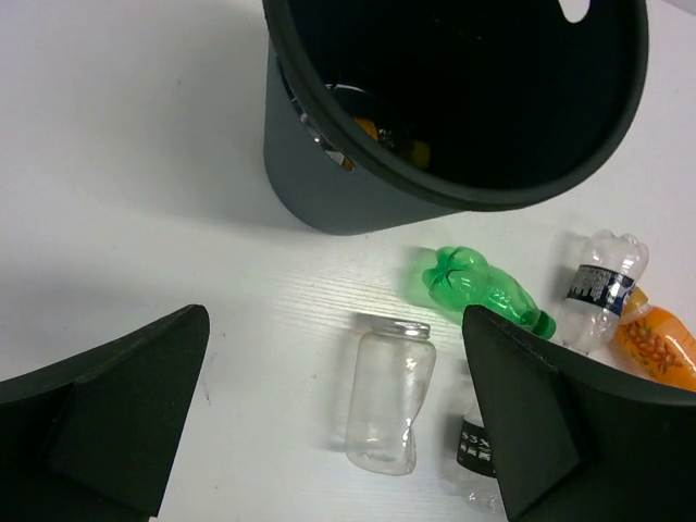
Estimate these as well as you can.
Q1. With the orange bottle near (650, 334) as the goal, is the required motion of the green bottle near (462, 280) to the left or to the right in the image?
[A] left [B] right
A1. [B] right

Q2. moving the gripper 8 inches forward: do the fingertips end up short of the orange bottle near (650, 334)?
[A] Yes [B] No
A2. [B] No

